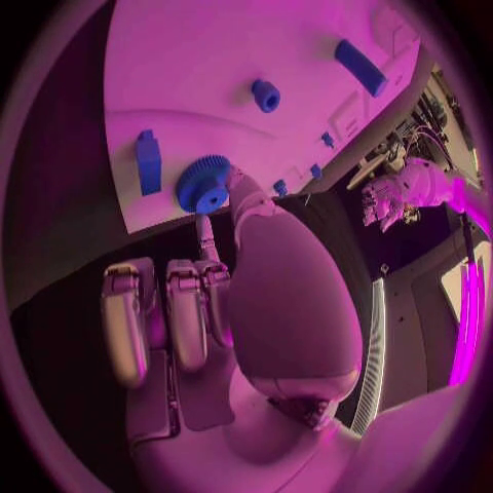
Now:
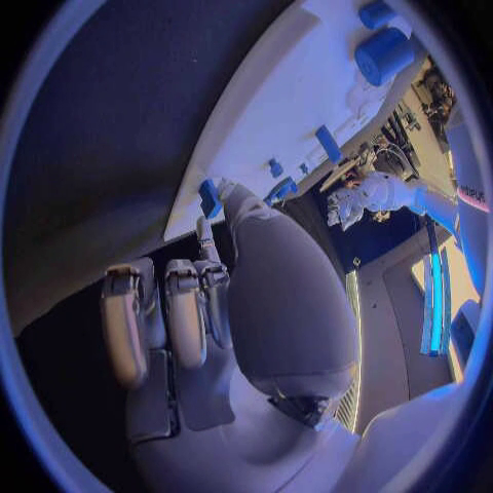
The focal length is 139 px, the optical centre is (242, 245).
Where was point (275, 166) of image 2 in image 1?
[265, 87]
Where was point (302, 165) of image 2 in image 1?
[326, 136]
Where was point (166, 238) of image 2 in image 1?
[131, 230]
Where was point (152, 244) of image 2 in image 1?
[118, 237]
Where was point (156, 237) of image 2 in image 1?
[118, 228]
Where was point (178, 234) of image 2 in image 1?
[146, 225]
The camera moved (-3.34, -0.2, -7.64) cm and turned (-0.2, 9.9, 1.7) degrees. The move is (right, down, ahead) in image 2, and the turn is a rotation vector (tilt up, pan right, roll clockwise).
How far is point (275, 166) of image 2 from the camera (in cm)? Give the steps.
In image 1: (265, 87)
Lens distortion: too large to triangulate
Estimated depth ≈ 13.1 cm
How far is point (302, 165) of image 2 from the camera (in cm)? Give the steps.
In image 1: (326, 136)
Lens distortion: too large to triangulate
Estimated depth ≈ 25.5 cm
